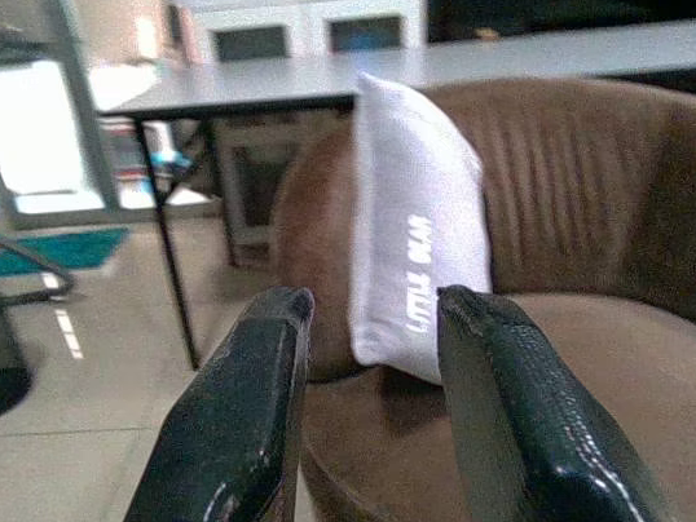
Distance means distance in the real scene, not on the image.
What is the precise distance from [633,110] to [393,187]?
50.1 centimetres

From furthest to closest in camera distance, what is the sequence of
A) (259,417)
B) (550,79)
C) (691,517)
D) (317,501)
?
(550,79) → (317,501) → (691,517) → (259,417)

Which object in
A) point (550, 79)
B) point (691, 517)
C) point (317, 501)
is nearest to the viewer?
point (691, 517)

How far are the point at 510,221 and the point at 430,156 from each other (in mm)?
270

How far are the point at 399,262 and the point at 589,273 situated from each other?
17.85 inches

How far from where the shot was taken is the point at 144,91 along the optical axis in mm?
1216

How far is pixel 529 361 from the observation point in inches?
2.76

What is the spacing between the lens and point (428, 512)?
0.59m

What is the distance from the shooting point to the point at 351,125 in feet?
2.80

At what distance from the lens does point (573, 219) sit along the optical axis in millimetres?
887

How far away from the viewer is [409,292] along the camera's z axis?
0.61m

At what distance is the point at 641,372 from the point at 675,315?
0.21 meters

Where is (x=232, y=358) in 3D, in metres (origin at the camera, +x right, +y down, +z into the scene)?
(-0.016, 0.013, 0.072)

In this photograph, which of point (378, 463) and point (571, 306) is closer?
point (378, 463)

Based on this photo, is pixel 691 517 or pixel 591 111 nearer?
pixel 691 517

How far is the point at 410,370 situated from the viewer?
2.020ft

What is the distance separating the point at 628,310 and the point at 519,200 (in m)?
0.25

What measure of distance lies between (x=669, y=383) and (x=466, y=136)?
0.47 metres

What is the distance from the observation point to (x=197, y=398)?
67mm

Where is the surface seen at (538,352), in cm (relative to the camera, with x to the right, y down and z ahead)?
(2.6, 1.2, 7.2)

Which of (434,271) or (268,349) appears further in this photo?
(434,271)

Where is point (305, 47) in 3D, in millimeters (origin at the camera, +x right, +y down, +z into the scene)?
(-125, -638, 1552)

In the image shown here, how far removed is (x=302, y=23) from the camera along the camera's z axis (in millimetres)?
1524
